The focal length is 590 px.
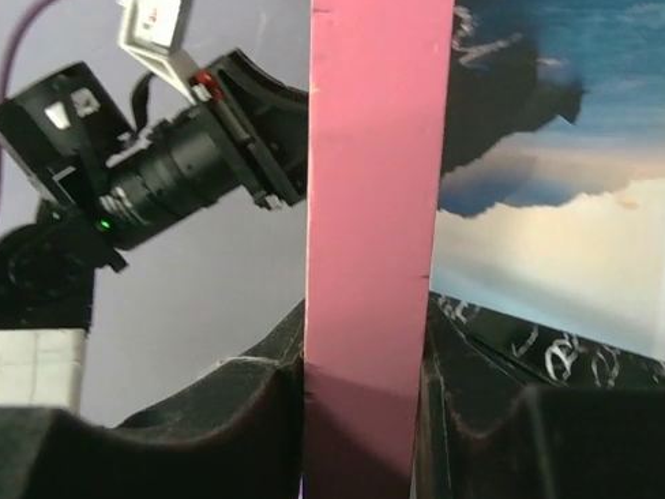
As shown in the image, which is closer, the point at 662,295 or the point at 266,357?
the point at 266,357

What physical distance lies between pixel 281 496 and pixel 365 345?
0.089 ft

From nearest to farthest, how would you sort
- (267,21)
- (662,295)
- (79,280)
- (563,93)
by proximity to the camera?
(79,280), (662,295), (563,93), (267,21)

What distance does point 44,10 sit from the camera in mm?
588

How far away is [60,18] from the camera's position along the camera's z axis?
598 mm

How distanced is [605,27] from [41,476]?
1.673ft

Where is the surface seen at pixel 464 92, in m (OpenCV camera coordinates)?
(0.136, -0.161, 0.593)

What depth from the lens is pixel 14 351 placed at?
366mm

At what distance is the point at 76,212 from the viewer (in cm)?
37.9

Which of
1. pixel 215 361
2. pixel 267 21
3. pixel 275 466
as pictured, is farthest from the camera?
pixel 215 361

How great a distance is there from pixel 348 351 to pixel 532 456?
0.066 metres

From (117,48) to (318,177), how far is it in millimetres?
608

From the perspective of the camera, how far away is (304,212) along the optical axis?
787 mm

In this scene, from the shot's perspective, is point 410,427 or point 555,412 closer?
point 555,412

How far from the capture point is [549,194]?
1.634ft

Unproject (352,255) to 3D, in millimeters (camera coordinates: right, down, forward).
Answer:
(4, 1, 98)

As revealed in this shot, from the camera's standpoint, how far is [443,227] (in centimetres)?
62.5

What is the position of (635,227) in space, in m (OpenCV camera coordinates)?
(0.231, -0.017, 0.426)

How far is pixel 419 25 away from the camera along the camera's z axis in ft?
0.283

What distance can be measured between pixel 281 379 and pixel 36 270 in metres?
0.320

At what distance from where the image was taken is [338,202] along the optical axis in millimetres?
95

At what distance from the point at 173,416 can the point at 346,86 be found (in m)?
0.052
